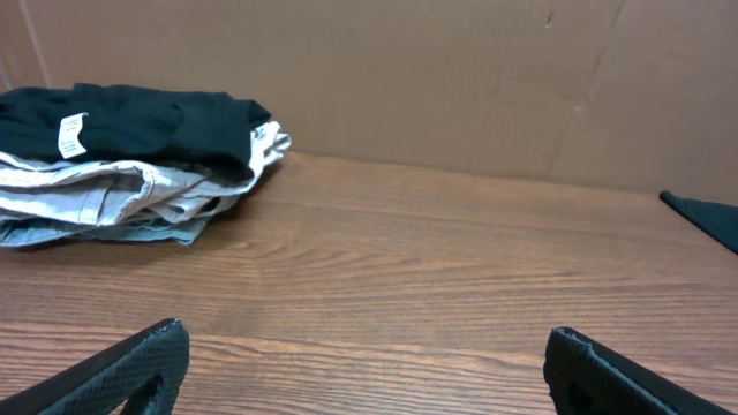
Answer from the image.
In 3D, how far are the fingertips from the small white tag? Report lengths in centimetres. A rough figure will do. Leave out the unit.
33
In 3D, how far are the fingertips from the dark cloth at [150, 126]? Report lengths in centimetres. A rough figure will do. Leave out the unit.
29
